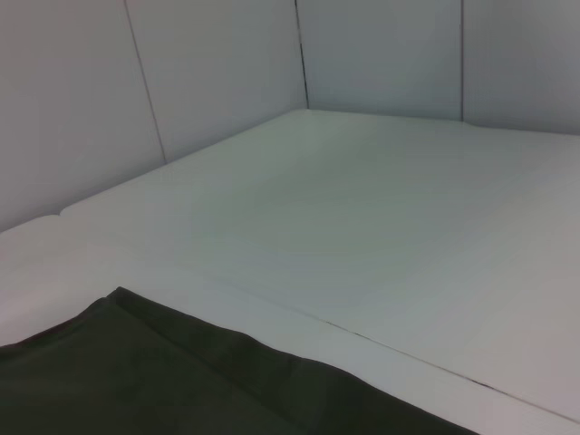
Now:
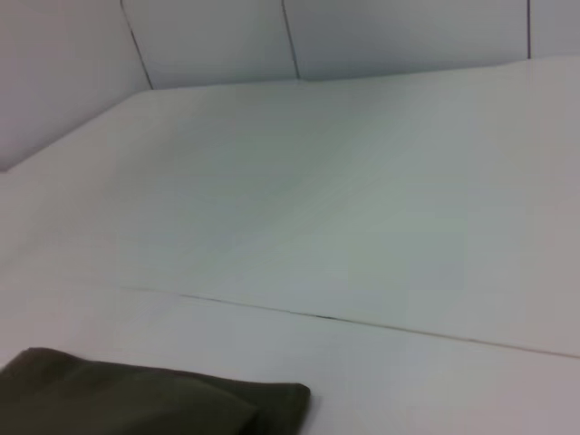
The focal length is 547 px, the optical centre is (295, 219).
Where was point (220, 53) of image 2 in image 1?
[385, 83]
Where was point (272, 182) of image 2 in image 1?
[427, 225]
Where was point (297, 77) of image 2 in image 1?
[461, 120]
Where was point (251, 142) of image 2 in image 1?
[406, 179]
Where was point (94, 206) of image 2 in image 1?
[248, 214]
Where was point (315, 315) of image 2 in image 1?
[471, 381]
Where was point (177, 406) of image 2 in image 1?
out of view
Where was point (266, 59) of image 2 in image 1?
[431, 96]
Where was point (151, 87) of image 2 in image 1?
[308, 107]
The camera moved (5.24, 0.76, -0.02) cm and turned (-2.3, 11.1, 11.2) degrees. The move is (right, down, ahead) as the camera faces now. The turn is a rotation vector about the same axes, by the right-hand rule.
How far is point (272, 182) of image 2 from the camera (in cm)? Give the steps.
Match in image 1: (427, 225)
Lens distortion: small
With the camera's turn undone = (427, 225) rotated by (2.3, -11.1, -11.2) degrees = (316, 188)
Parallax in x = 316 - 272 = 44 px
Pixels from centre = 316 - 295 = 21 px
Depth = (focal length * move right - pixels from centre * move ahead) / parallax = (547 * 5.24 - 21 * (-0.02)) / 44 = (2866.28 - (-0.42)) / 44 = 2866.7 / 44 = 65.2 cm
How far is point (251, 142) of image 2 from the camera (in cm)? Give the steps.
Match in image 1: (406, 179)
Lens distortion: small
With the camera's turn undone = (406, 179) rotated by (2.3, -11.1, -11.2) degrees = (288, 148)
Parallax in x = 288 - 251 = 37 px
Pixels from centre = 288 - 295 = -7 px
Depth = (focal length * move right - pixels from centre * move ahead) / parallax = (547 * 5.24 - (-7) * (-0.02)) / 37 = (2866.28 - 0.14) / 37 = 2866.14 / 37 = 77.5 cm
